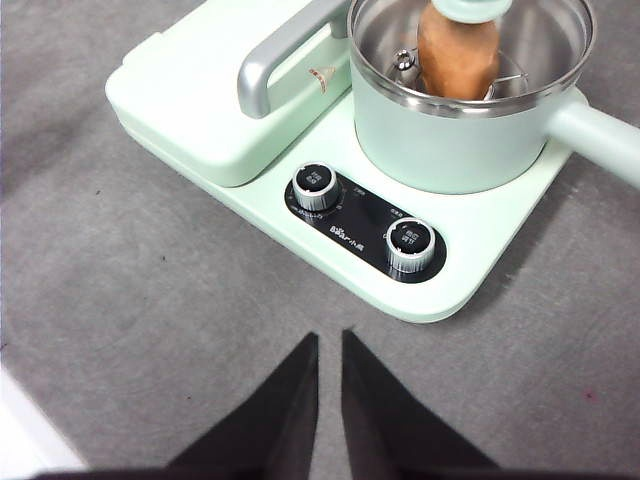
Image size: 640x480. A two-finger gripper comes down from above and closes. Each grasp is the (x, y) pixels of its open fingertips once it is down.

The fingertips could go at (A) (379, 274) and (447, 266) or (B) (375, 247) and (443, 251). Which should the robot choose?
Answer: B

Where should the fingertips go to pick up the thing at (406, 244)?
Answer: [[371, 242], [448, 254]]

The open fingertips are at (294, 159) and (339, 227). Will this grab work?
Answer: Yes

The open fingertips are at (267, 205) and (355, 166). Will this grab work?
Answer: No

